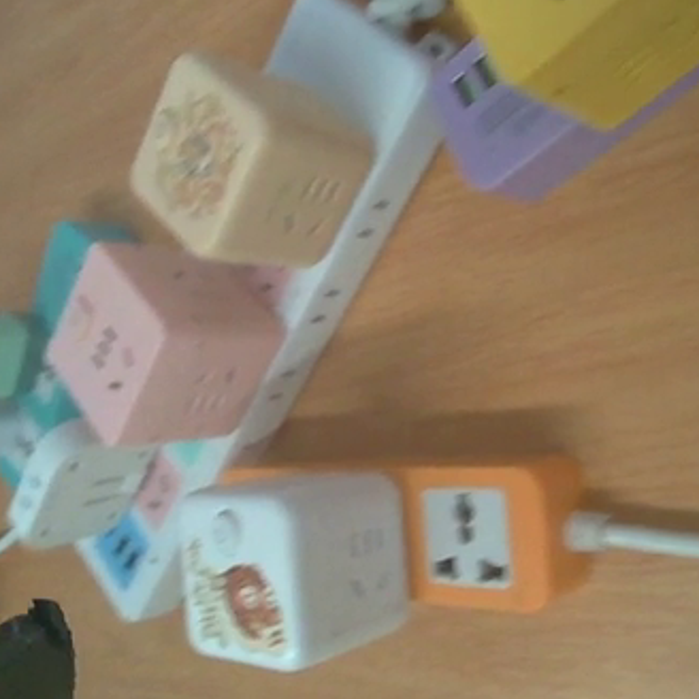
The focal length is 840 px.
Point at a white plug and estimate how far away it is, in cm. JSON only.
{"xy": [297, 561], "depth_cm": 25.6}
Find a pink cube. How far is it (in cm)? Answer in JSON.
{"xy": [163, 344], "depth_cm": 29.4}
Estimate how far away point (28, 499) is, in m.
0.35
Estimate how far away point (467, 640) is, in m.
0.32
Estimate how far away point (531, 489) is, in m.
0.27
